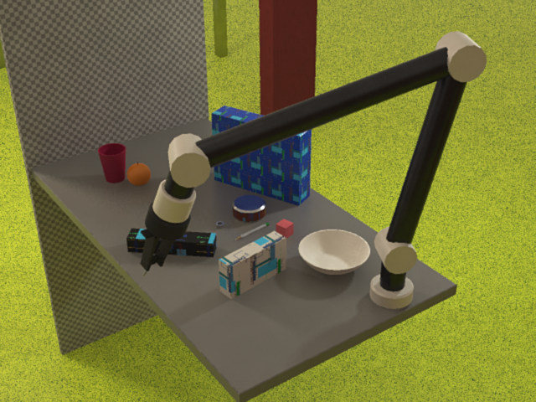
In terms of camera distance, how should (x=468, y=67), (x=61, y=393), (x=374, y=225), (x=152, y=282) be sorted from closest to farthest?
(x=468, y=67), (x=152, y=282), (x=61, y=393), (x=374, y=225)

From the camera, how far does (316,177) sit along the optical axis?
357.7 centimetres

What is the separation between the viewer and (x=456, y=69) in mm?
1400

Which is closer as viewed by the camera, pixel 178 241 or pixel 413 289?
pixel 413 289

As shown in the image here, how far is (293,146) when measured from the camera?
1.945 m

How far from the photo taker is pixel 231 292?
1684 mm

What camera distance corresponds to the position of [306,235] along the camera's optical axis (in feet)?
6.003

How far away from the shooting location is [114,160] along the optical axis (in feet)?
6.852

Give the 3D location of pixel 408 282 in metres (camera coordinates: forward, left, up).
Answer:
(1.684, -0.303, -0.176)

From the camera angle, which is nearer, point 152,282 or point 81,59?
point 152,282

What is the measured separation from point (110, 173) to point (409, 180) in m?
0.912

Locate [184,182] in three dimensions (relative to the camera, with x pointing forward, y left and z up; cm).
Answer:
(137.8, 14.7, 3.2)

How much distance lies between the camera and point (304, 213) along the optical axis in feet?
6.548

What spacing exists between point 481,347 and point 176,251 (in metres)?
1.244

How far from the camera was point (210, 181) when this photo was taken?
7.022 ft

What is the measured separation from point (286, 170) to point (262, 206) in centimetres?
11.6

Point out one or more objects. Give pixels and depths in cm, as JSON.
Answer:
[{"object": "box", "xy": [180, 247], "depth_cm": 182.6}]

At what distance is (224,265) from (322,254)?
27.6 centimetres
